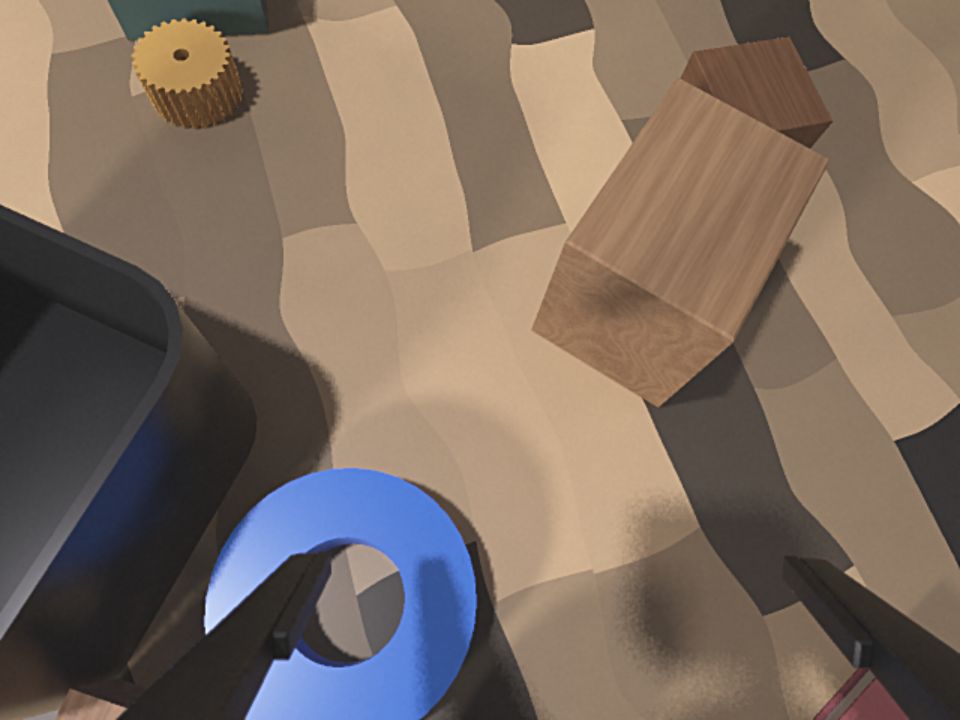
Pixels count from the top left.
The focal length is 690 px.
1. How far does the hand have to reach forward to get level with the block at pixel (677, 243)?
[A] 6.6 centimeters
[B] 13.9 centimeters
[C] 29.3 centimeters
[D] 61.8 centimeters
A
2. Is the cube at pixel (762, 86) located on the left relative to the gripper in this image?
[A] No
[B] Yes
A
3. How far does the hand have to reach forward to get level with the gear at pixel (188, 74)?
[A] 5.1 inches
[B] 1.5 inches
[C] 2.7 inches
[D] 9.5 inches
A
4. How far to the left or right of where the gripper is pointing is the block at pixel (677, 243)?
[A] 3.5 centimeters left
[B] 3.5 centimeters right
B
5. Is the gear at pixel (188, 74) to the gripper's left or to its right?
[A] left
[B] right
A
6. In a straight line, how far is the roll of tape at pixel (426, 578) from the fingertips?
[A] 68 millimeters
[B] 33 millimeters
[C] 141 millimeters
A
